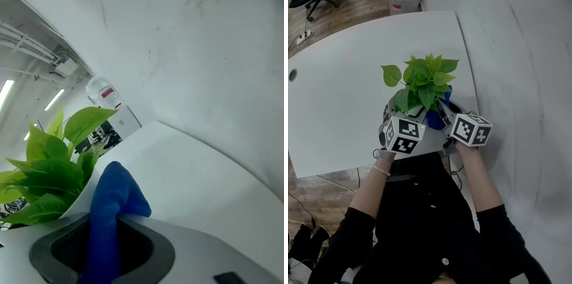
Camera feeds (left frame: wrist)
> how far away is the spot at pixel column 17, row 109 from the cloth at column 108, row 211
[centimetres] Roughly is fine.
My estimate is 495 centimetres.
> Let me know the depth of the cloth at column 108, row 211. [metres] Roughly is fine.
About 0.07 metres from the camera.
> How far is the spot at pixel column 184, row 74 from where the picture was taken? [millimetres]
Its depth is about 150 millimetres.
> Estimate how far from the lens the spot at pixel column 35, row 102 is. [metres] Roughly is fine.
2.97 metres.
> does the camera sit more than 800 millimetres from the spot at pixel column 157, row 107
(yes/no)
no
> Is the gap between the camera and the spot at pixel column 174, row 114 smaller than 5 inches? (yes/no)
no
